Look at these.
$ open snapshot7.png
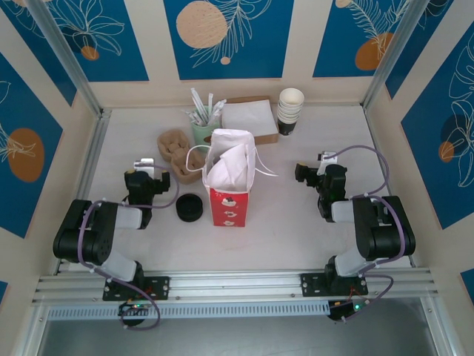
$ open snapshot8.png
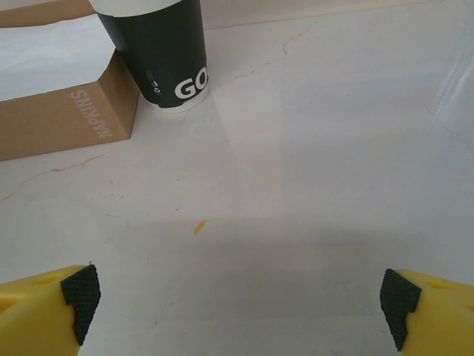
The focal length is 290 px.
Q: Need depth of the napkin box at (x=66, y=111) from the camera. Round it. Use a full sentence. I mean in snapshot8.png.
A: The photo places the napkin box at (x=66, y=111) at a depth of 23cm.
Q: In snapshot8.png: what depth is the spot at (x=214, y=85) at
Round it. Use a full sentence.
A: Looking through the camera, the spot at (x=214, y=85) is about 29cm away.
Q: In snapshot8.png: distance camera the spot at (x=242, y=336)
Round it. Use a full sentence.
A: From where the picture was taken, the spot at (x=242, y=336) is about 15cm away.
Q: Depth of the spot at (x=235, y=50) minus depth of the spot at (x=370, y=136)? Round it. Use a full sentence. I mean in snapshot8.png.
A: Along the optical axis, the spot at (x=235, y=50) lies beyond the spot at (x=370, y=136) by 11cm.
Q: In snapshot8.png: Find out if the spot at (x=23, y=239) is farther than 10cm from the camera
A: yes
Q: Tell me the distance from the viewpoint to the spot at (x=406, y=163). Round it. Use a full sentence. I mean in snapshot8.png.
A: The spot at (x=406, y=163) lies at roughly 20cm from the camera.
